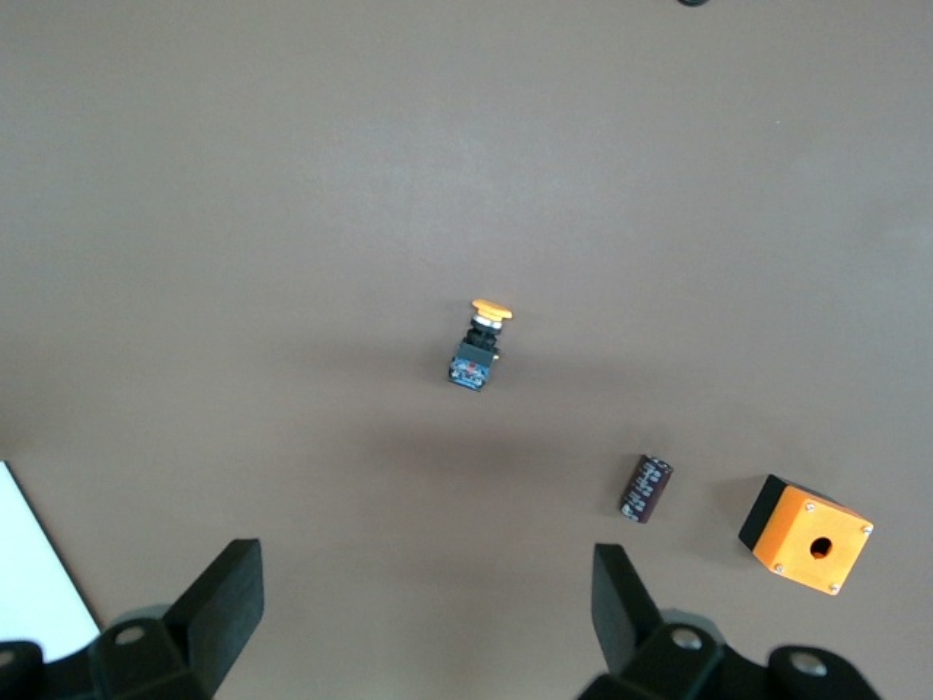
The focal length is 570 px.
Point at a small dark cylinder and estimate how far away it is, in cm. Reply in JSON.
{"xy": [646, 487], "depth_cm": 54.5}
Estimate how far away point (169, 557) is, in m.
0.58
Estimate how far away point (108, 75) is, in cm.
50.3
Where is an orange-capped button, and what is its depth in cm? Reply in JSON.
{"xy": [478, 350], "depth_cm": 52.0}
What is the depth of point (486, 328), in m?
0.52
